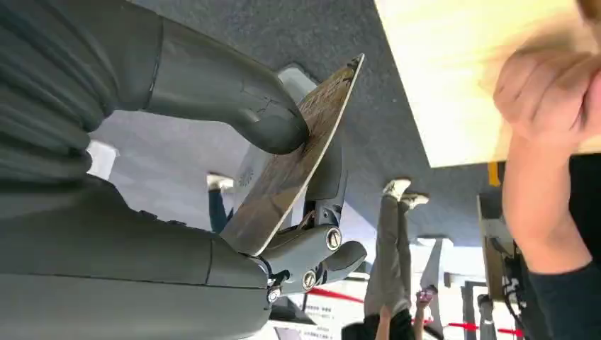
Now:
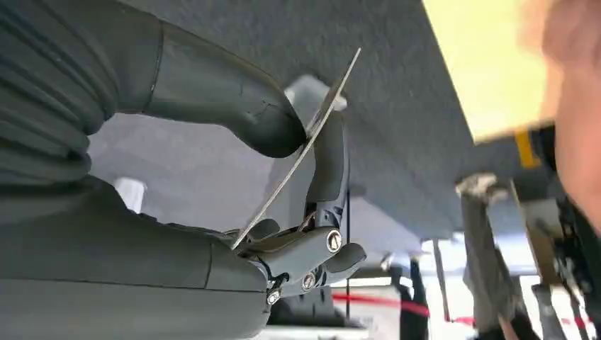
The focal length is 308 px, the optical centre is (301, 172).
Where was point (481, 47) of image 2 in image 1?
[443, 89]
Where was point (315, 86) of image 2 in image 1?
[301, 78]
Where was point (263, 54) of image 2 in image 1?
[251, 39]
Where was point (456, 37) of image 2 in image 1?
[420, 76]
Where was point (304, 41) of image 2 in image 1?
[295, 32]
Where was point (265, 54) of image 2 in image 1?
[254, 38]
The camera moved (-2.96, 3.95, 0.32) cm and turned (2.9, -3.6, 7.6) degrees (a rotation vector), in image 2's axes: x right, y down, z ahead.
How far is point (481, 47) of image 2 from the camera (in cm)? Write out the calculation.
Same point in image 1: (443, 89)
Lens distortion: small
Corrected for the turn = (443, 89) rotated by (-2.9, 3.6, -7.6) degrees = (453, 84)
Shift in y = 84 - 47 = 37 px
Pixels from centre = 84 - 172 = -88 px
Depth = (focal length * move down - pixels from centre * move ahead) / shift = (308 * 3.95 - (-88) * 0.32) / 37 = (1216.6 - (-28.16)) / 37 = 1244.76 / 37 = 33.6 cm
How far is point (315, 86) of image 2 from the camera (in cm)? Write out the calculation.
Same point in image 1: (301, 78)
Lens distortion: small
Corrected for the turn = (301, 78) rotated by (-2.9, 3.6, -7.6) degrees = (309, 94)
Shift in y = 94 - 86 = 8 px, too small to triangulate
Depth ≈ 137.2 cm
